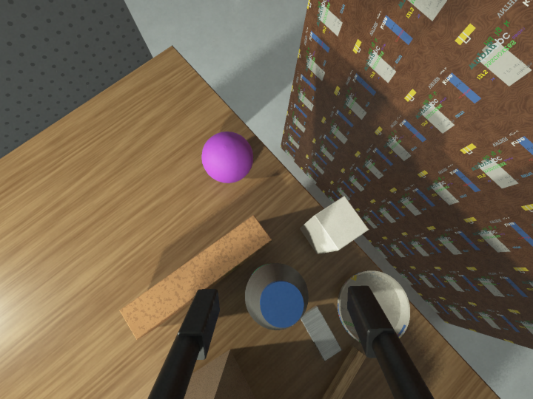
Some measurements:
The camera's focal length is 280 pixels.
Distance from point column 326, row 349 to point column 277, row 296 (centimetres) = 19.4
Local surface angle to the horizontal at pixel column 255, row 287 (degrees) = 67
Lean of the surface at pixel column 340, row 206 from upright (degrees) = 90
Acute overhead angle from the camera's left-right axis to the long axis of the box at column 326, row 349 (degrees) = 60
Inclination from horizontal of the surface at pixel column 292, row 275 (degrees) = 67
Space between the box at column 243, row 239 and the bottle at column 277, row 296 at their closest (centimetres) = 1.6
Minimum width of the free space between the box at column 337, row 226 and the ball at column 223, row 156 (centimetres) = 9.8
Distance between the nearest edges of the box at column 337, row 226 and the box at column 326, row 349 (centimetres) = 6.5
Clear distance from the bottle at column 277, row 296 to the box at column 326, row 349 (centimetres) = 2.4
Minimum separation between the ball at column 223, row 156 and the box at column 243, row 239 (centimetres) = 5.4
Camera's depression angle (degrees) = 77
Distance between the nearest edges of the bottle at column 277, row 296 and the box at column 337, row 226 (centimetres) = 4.6
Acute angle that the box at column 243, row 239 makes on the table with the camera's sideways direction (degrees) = 36
